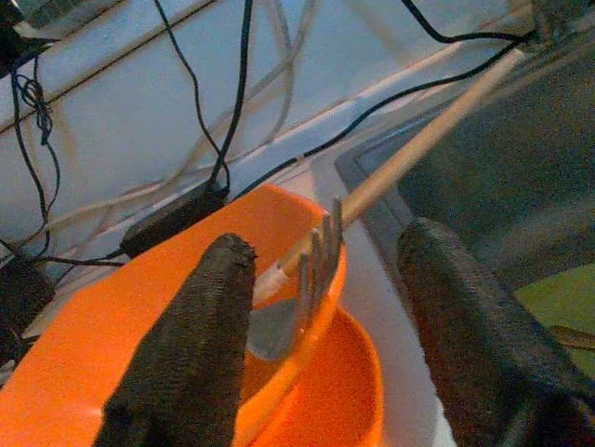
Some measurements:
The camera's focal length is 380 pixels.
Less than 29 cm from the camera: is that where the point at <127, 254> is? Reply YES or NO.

NO

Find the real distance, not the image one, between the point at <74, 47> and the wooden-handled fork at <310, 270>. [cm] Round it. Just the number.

40

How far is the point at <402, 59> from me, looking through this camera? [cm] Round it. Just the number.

43

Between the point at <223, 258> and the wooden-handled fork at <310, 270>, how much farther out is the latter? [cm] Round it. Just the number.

4

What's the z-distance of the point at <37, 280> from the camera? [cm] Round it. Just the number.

48

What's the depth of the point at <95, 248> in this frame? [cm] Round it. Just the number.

49

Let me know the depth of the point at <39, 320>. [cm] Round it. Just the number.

44

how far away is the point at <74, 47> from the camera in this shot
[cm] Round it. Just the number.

38

